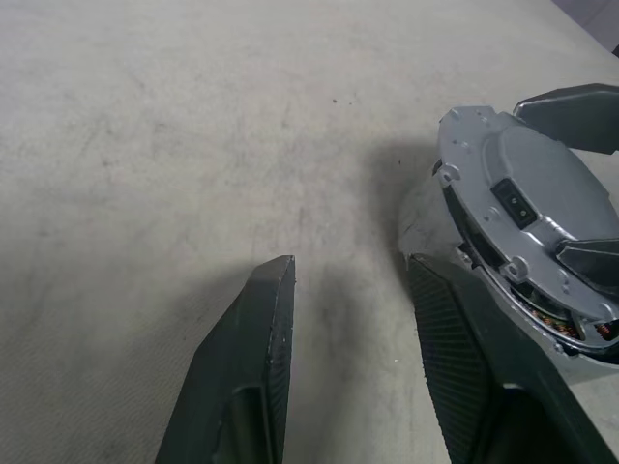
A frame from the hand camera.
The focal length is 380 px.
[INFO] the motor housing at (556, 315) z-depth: 9.2 centimeters.
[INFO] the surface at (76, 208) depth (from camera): 9.6 centimeters.
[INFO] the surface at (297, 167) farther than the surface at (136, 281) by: 4.1 centimeters.
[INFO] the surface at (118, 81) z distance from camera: 12.4 centimeters.
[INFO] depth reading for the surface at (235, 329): 6.9 centimeters.
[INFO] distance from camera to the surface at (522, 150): 11.9 centimeters.
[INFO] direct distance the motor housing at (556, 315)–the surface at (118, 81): 14.5 centimeters.
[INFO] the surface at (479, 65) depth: 25.0 centimeters.
